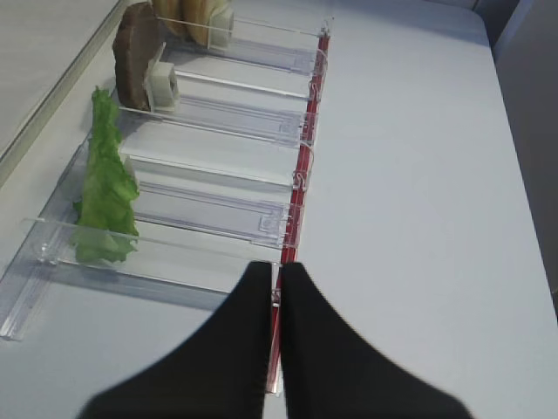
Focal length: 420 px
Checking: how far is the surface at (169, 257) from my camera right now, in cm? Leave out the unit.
31.3

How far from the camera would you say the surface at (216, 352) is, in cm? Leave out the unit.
7.2

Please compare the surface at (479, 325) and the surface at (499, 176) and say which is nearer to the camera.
surface at (479, 325)

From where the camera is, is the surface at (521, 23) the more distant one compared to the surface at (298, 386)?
Yes.

